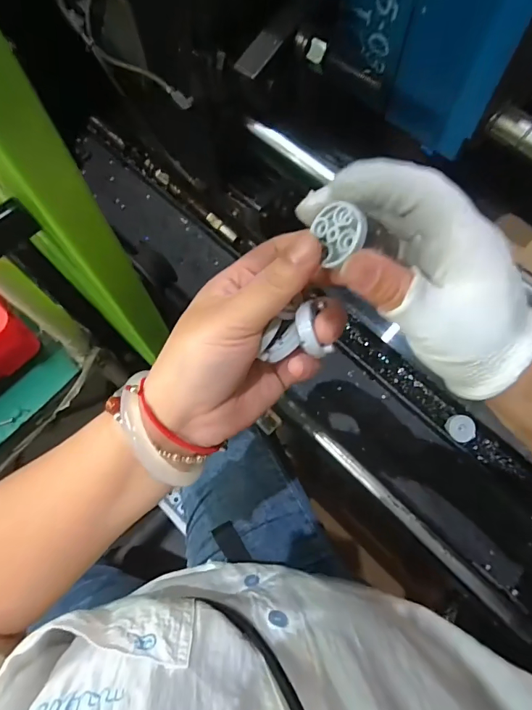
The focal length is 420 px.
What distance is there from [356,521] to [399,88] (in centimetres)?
70.1

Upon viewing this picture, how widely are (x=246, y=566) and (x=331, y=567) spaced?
0.201m

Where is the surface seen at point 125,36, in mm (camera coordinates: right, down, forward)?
(-172, -388, 510)

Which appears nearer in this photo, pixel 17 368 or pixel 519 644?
pixel 519 644

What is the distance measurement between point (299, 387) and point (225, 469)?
0.137 m

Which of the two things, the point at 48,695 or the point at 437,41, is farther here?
the point at 437,41

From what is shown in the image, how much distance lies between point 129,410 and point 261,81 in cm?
30.8

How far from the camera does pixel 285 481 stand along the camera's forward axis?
0.528m

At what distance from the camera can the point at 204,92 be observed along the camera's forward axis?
0.413 meters

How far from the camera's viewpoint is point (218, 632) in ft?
0.755

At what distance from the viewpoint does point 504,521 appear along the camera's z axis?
45.0 centimetres

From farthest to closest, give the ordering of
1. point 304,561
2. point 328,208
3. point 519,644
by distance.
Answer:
point 304,561, point 519,644, point 328,208

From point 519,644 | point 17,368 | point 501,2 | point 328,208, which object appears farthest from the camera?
point 17,368

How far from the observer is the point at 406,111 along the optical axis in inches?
16.14

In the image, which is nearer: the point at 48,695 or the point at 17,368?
the point at 48,695

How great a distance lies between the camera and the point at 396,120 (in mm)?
424

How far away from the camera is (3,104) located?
0.148 m

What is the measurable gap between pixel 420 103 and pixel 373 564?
72.9cm

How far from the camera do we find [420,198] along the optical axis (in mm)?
181

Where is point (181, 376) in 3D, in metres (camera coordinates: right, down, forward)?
(-0.040, 0.010, 0.201)

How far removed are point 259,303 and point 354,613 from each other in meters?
0.198

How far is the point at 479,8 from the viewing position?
305 mm

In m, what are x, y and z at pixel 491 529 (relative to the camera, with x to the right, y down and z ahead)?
(0.247, 0.190, 0.449)
